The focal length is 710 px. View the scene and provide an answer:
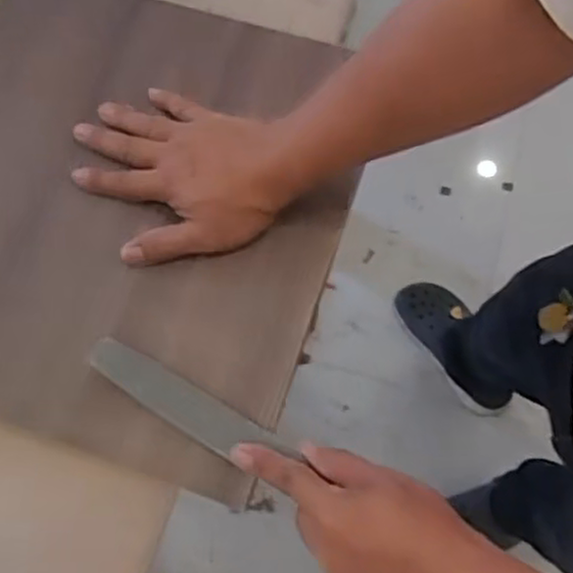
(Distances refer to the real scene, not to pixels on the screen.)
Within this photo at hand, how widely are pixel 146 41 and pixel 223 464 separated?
0.345 metres

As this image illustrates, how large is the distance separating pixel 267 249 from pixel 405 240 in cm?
85.0

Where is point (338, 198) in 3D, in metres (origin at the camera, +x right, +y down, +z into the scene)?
(0.038, -0.066, 0.526)

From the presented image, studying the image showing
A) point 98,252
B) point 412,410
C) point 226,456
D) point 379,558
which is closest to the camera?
point 379,558

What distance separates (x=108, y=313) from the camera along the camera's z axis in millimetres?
509

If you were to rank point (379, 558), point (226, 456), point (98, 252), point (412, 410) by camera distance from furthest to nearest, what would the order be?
point (412, 410) → point (98, 252) → point (226, 456) → point (379, 558)

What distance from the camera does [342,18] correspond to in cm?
61.7

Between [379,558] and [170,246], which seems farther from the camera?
[170,246]

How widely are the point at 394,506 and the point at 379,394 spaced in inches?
33.75

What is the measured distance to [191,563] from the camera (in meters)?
1.201

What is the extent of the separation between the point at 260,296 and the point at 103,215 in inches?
5.32

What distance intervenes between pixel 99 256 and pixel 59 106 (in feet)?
0.439

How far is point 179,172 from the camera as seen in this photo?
0.506 metres

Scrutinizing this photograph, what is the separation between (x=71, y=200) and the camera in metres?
0.537

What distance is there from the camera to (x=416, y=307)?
1.261 meters

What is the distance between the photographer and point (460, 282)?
52.72 inches

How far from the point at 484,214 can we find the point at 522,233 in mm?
79

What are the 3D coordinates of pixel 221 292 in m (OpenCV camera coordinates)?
(-0.047, 0.003, 0.510)

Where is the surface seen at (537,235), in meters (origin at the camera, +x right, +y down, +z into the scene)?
(0.465, -0.097, 1.321)

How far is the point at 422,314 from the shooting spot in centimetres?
125.0

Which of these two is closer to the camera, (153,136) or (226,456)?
(226,456)

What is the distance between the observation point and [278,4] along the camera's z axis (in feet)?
2.046
